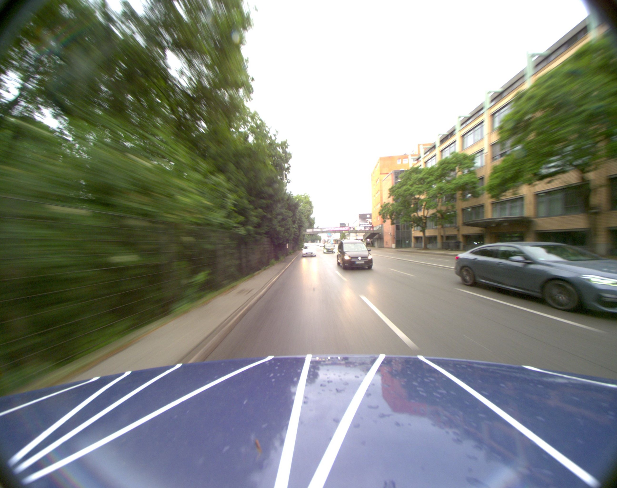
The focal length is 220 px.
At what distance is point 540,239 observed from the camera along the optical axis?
79.3 ft

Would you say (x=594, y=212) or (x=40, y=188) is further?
(x=594, y=212)

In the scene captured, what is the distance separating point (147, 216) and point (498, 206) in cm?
3886

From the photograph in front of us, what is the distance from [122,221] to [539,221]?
34.6m

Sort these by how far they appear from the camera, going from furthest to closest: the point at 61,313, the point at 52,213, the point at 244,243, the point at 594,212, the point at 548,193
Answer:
the point at 548,193, the point at 594,212, the point at 244,243, the point at 61,313, the point at 52,213

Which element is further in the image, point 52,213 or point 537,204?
point 537,204

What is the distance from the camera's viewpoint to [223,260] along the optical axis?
815cm

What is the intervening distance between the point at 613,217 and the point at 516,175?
1051cm

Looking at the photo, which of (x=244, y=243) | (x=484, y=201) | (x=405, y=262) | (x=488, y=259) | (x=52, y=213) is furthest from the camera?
(x=484, y=201)

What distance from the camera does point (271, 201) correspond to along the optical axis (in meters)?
10.7

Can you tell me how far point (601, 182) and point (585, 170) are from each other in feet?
23.2

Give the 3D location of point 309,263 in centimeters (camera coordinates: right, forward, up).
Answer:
(-5, 1846, -148)

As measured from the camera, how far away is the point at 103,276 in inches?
163

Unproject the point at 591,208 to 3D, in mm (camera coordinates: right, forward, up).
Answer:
(24160, 18588, 3225)

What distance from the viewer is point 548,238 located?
24550mm

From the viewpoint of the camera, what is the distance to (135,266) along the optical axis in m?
4.25

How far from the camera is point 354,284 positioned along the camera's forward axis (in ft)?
28.7

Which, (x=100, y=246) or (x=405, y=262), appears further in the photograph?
(x=405, y=262)

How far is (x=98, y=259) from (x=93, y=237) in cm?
42

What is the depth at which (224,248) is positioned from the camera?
791cm

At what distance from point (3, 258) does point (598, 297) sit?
10088 millimetres

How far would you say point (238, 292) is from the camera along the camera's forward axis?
7.10 meters

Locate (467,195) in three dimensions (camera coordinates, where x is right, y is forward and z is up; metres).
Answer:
(25.90, 35.53, 8.41)
